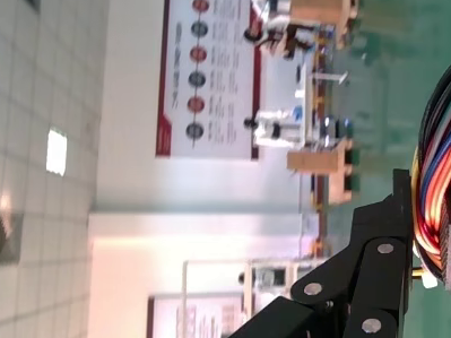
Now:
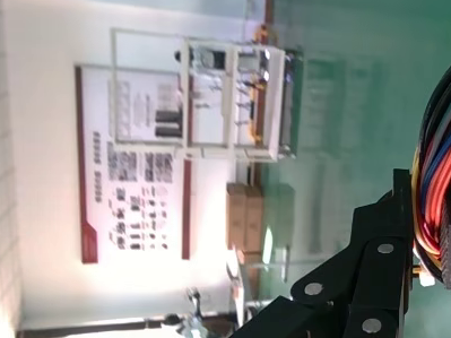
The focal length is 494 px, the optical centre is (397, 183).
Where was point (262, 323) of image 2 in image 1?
on the gripper
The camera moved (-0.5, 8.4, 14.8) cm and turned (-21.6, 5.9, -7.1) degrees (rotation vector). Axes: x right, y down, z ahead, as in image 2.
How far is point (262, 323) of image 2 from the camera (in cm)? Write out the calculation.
Same point in image 1: it moves with the camera, so can't triangulate
Depth by eye ~ 9.9 cm
